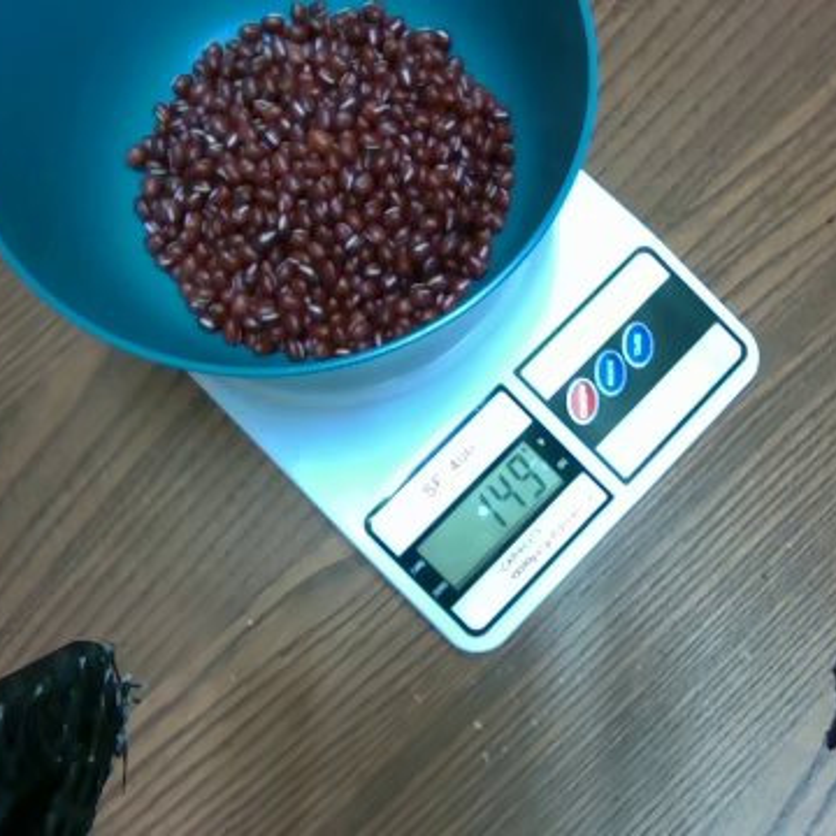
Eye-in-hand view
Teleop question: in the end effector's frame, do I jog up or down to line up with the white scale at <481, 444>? down
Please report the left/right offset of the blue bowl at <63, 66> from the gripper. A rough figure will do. 13 cm to the left
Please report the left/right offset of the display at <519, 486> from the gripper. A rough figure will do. 1 cm to the right
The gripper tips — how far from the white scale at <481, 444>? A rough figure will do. 17 cm
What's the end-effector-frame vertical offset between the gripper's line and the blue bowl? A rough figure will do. 7 cm up
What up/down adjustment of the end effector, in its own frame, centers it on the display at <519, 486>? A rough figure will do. 6 cm down
